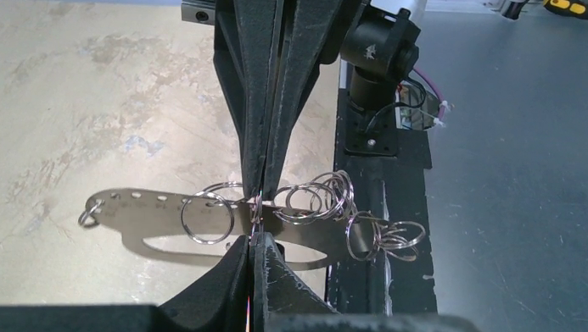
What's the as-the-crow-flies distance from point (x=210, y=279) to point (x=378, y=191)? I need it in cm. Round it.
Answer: Looks like 38 centimetres.
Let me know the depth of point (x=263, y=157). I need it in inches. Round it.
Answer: The depth is 5 inches.
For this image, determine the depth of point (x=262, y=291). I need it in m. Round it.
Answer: 0.09 metres.
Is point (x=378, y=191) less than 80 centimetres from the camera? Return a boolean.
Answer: True
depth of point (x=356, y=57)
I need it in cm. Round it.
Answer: Around 44 centimetres.
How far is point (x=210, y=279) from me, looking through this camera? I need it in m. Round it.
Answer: Roughly 0.09 metres from the viewpoint.
